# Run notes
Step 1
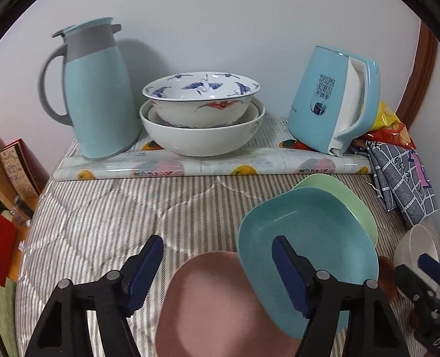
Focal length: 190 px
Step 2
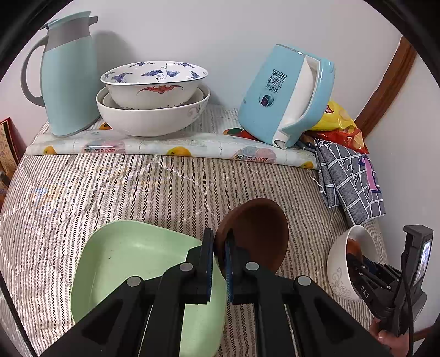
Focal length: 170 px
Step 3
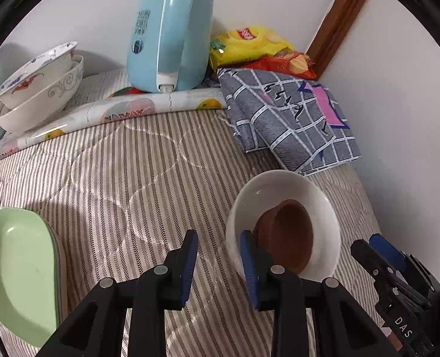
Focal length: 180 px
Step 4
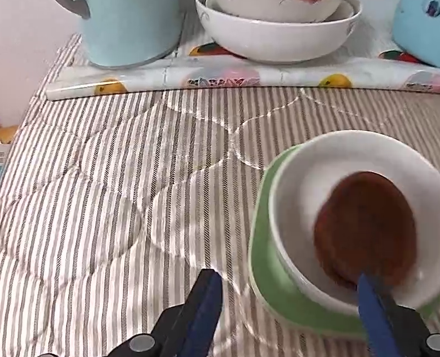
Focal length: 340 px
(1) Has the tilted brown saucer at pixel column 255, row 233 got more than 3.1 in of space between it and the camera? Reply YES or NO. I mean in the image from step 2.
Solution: YES
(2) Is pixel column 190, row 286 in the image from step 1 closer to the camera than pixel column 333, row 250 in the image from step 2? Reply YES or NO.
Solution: YES
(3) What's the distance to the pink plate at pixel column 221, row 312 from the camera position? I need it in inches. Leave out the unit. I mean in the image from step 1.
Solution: 5.8
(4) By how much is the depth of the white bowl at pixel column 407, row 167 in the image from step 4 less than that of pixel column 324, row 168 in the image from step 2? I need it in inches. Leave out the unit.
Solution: 3.1
